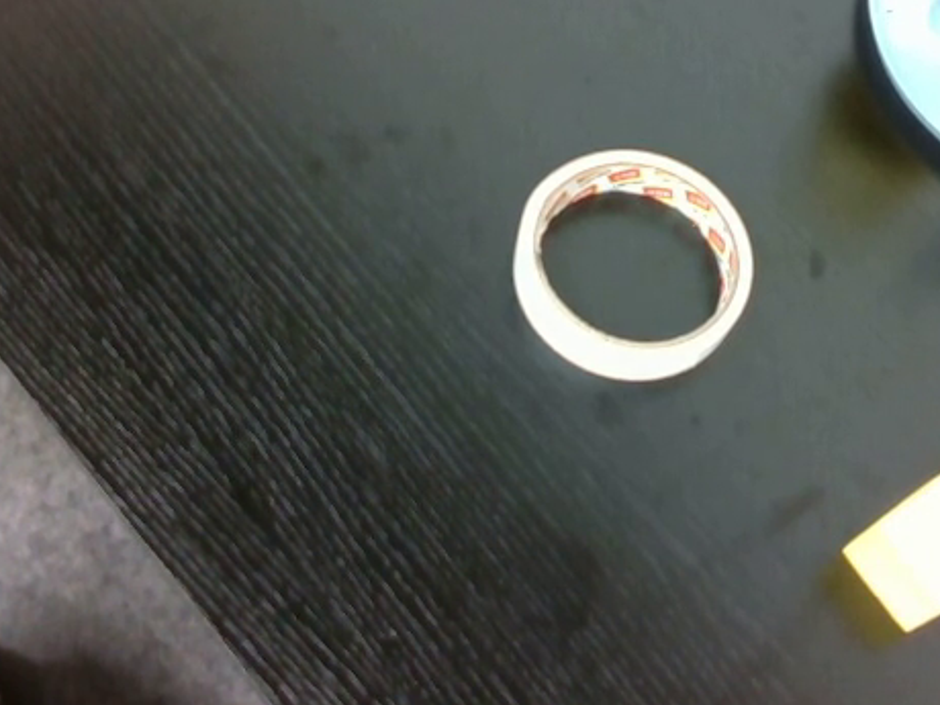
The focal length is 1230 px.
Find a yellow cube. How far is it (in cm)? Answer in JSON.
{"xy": [934, 548], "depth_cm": 42.5}
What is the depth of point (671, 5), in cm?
56.0
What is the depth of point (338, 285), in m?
0.461
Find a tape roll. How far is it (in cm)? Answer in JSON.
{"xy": [640, 172], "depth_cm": 50.7}
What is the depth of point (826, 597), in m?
0.445
